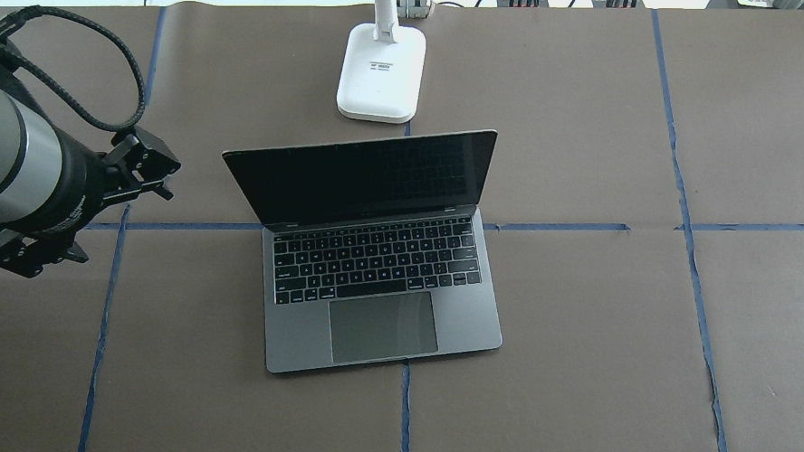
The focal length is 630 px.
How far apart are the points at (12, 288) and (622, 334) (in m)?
0.82
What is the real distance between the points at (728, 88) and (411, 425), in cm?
71.8
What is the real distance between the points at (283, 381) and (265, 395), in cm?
2.8
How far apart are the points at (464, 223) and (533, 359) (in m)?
0.21
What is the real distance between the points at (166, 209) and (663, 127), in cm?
75.0
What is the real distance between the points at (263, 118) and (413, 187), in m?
0.27
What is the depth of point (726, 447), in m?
0.79
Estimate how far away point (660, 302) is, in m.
0.86
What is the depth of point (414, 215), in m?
0.89
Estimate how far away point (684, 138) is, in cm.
95.1
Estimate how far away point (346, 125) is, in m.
0.96
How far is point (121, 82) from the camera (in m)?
0.98
